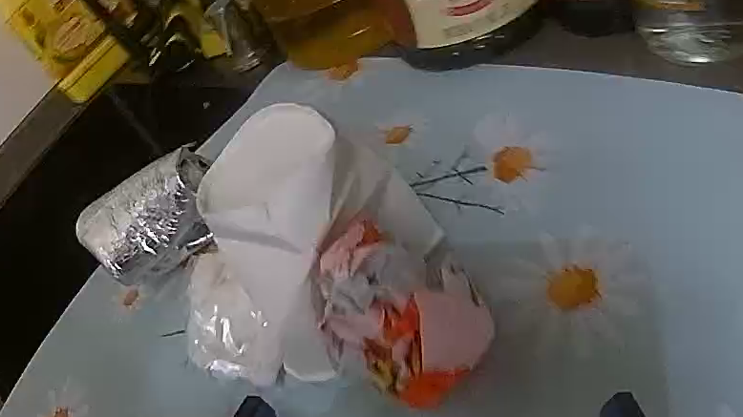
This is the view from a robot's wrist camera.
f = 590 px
If this photo were flipped horizontally, which side of the wrapper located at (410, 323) would the faucet appear on, right or left?
Options: right | left
-> right
Which side of the wrapper, right or left from the camera's view, is nearer to the faucet for a hand to reach in?
Options: left | right
-> left
A rangefinder aimed at the wrapper accidentally measured the faucet instead. Is the resulting reading for the wrapper too high or too low?
Options: too high | too low
-> too high
If the picture were mirrored top-to-bottom, would the faucet then sit nearer the bottom edge than the wrapper?
Options: yes | no
-> yes
